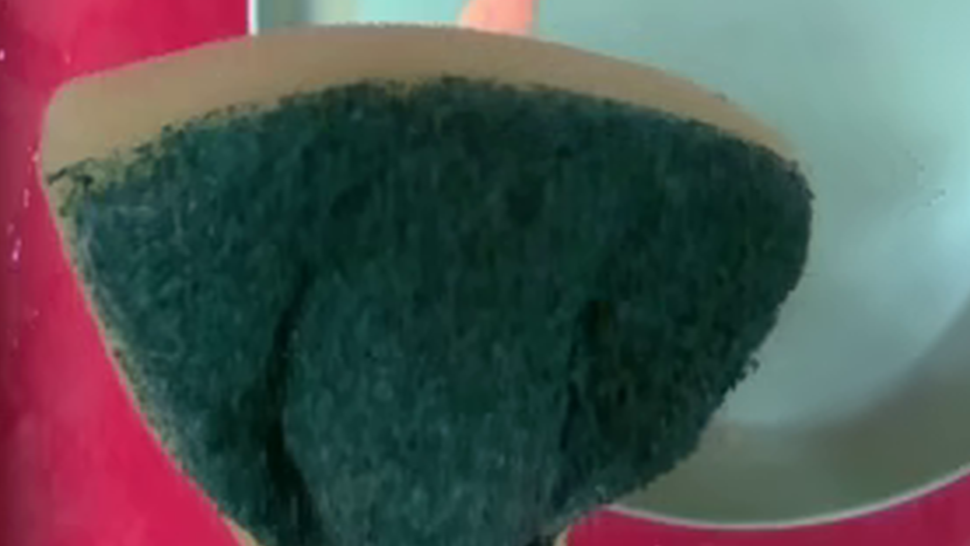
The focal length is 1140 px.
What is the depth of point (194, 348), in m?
0.075
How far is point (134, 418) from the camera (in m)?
0.208
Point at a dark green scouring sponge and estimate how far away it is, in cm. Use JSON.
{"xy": [435, 278], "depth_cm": 7.4}
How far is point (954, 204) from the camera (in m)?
0.239
